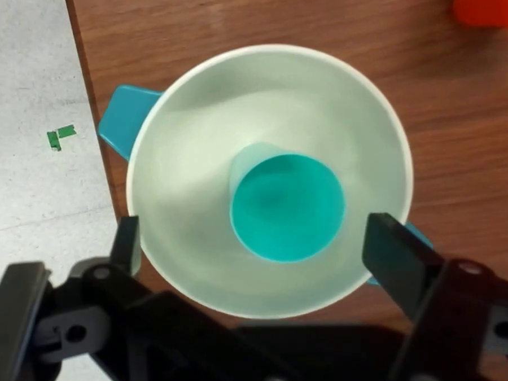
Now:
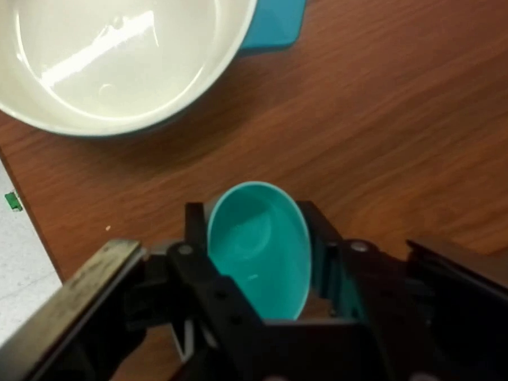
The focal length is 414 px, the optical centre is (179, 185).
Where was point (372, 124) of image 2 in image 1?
hidden
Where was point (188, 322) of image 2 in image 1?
on the gripper
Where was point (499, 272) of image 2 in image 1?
on the gripper
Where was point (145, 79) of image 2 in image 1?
hidden
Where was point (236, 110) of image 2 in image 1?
hidden
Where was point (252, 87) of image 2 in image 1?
hidden
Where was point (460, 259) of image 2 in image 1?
on the gripper
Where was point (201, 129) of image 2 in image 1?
hidden
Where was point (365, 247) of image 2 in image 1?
on the gripper
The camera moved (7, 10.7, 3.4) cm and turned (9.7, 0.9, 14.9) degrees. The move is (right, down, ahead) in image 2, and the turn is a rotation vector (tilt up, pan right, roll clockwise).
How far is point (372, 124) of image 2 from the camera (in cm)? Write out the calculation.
Match in image 1: hidden, so can't triangulate
Estimated depth: about 21.4 cm
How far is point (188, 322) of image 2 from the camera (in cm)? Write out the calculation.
Match in image 1: it moves with the camera, so can't triangulate
Estimated depth: about 10.8 cm
